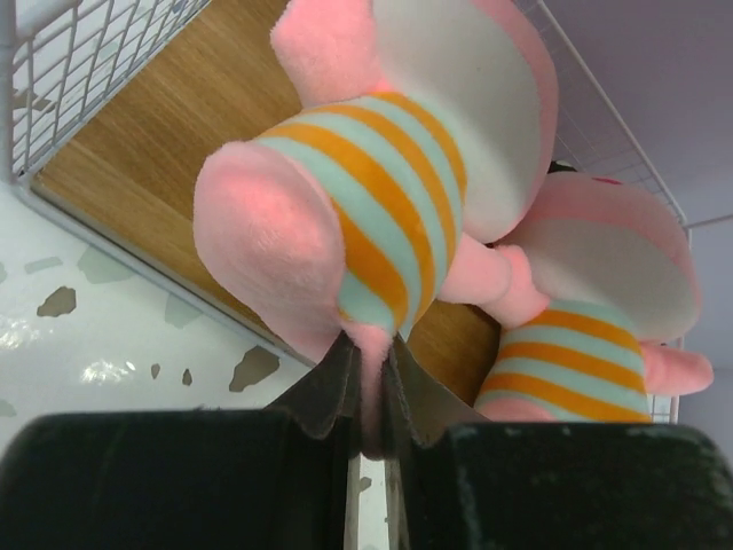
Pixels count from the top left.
[request] Is it pixel (424,31) or pixel (548,368) that's closer to the camera? Tell me briefly.
[reply] Looks like pixel (424,31).
[request] Along the viewing direction, how far away is pixel (259,197)? Tell me briefly.
[reply] Looks like 0.106 metres.
[request] Estimate the distance between the camera and pixel (419,147). Tell me briefly.
[reply] Depth: 0.140 metres.
